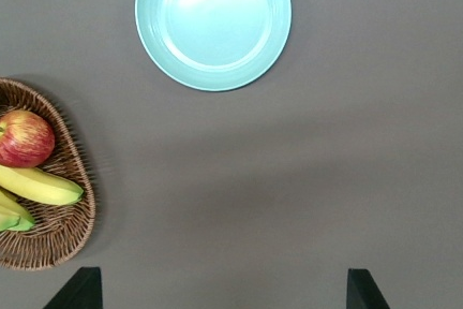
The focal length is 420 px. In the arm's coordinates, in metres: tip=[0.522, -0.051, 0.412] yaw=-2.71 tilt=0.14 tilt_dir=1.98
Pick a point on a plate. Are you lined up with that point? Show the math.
Plate: pixel (211, 2)
Going straight down, the gripper lands at: (245, 97)
Offset right in the picture ≈ -0.041 m
Offset up in the picture ≈ 0.127 m
Picture right, in the arm's axes = (cos(yaw), sin(yaw)) = (cos(-2.71), sin(-2.71)) = (-0.908, -0.418)
Picture up, in the arm's axes = (-sin(yaw), cos(yaw)) = (0.418, -0.908)
Move = offset right * picture right + offset up * picture up = -0.041 * (-0.908, -0.418) + 0.127 * (0.418, -0.908) = (0.090, -0.098) m
Goal = tip + move = (0.522, -0.051) + (0.090, -0.098) = (0.612, -0.149) m
Length of the move = sqrt(0.090^2 + (-0.098)^2) = 0.133 m
Lined up (within 0.02 m)? 0.133 >= 0.02, so no
